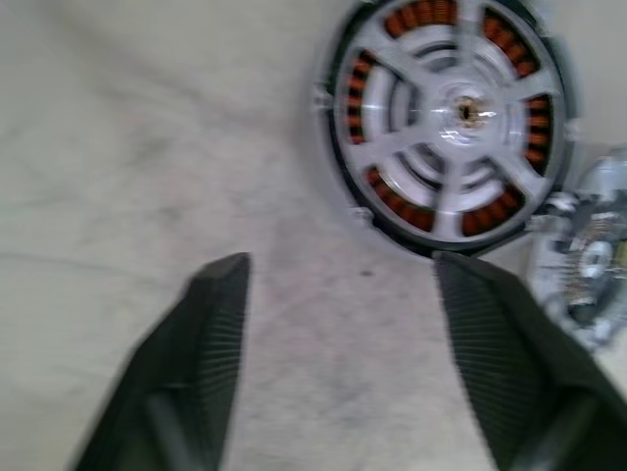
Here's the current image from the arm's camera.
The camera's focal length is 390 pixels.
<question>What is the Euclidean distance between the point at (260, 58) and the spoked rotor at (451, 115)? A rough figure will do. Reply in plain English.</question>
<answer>That's roughly 3 in.</answer>
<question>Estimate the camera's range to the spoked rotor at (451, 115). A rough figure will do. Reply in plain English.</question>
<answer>Maybe 5 in.</answer>
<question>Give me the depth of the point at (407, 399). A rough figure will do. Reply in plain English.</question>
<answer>I'd estimate 6 in.</answer>
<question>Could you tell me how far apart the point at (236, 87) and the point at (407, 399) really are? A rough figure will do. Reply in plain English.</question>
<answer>Just about 5 in.</answer>
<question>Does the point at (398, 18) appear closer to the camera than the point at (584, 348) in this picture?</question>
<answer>No</answer>
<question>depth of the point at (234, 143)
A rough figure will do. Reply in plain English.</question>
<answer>I'd estimate 5 in.</answer>
